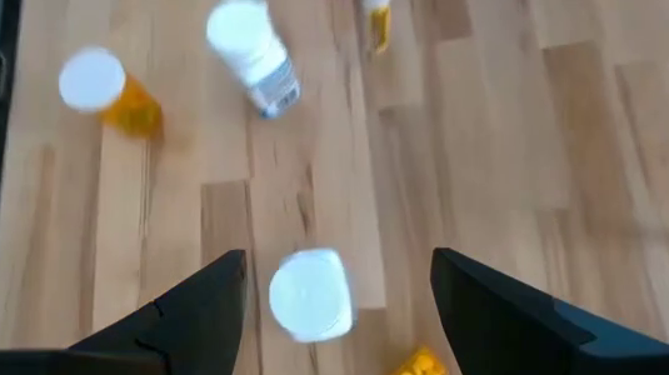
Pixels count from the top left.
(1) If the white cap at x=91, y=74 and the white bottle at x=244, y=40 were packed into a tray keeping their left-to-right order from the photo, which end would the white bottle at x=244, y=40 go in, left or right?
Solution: Right
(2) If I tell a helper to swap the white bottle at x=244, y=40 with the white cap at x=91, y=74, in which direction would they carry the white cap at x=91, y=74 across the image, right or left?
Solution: Right
